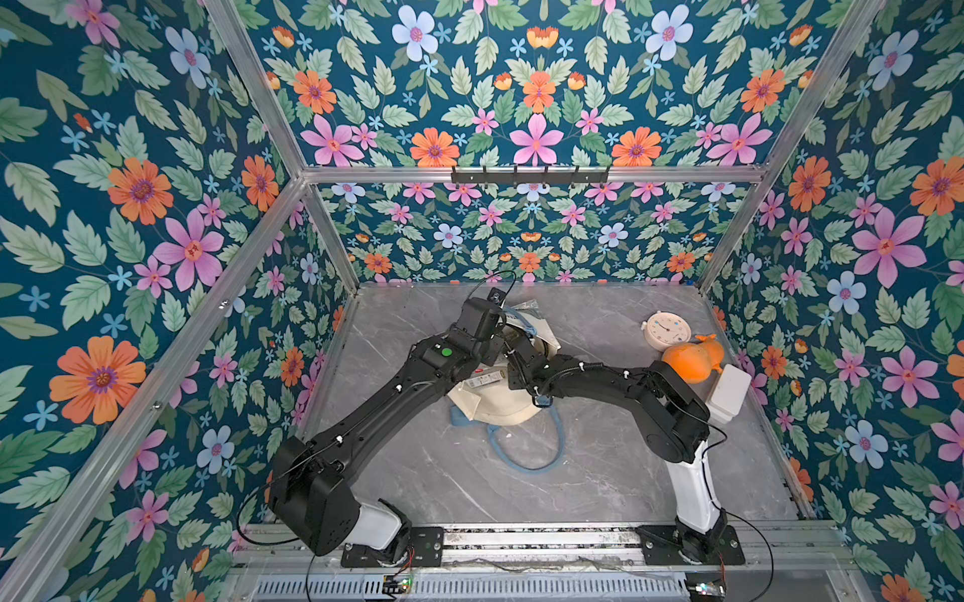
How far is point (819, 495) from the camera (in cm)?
82.5
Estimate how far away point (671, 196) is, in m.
1.017
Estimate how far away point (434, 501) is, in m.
0.822
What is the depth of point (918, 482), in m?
0.623
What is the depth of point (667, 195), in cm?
101.5
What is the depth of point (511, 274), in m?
1.243
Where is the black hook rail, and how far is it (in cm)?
(485, 178), 94.0 cm
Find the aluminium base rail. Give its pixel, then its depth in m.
(464, 550), 0.772 m
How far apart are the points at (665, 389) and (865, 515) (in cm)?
53.8
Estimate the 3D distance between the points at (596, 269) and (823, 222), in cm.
58.0
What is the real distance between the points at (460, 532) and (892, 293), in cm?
94.7
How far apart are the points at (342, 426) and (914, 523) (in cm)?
94.4
